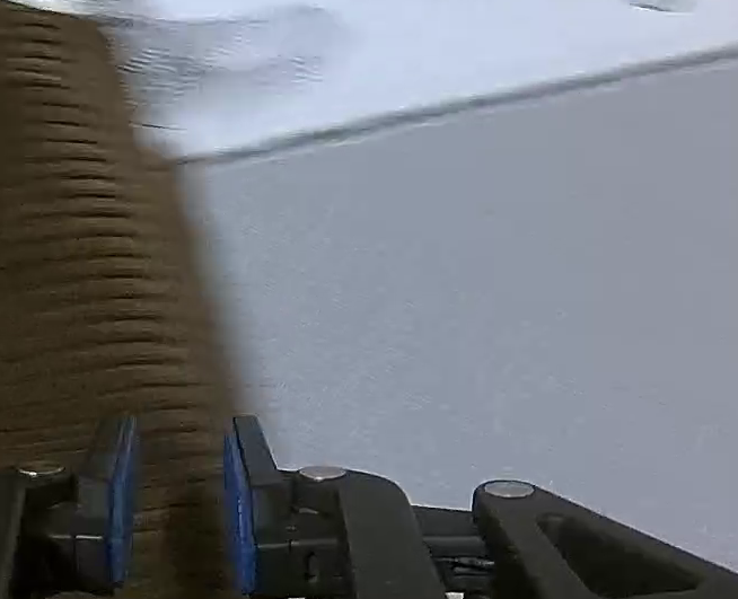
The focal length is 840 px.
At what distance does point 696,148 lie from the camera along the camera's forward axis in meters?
0.351

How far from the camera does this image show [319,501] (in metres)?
0.101

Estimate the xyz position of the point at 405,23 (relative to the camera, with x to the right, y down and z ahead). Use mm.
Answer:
(21, -132, 394)

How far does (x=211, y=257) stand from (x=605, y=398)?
15.6cm

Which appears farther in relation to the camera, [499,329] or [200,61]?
[200,61]

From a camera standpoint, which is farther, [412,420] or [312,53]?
[312,53]

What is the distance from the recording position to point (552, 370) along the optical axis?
0.967 feet

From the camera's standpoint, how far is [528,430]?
11.13 inches

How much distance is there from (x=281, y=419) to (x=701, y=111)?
237 millimetres

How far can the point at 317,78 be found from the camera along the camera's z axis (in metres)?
0.373

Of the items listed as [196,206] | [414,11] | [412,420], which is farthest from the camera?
[414,11]

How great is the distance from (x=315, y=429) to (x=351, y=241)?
78mm

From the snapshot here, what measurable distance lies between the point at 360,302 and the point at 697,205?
15.0 cm

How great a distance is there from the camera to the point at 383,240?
1.065 ft

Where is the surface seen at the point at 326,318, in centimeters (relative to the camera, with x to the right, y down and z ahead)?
(-1.5, 0.7, 30.6)

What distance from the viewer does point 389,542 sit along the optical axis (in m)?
0.086

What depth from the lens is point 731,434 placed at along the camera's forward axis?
281 mm

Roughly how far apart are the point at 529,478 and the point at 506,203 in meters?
0.114

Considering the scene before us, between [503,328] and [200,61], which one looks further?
[200,61]

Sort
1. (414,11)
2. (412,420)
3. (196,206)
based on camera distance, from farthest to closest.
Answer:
1. (414,11)
2. (196,206)
3. (412,420)

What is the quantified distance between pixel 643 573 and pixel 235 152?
29.6cm

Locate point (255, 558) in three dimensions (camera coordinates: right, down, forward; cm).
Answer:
(-1.2, 3.0, 9.3)

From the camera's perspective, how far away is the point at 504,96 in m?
0.370
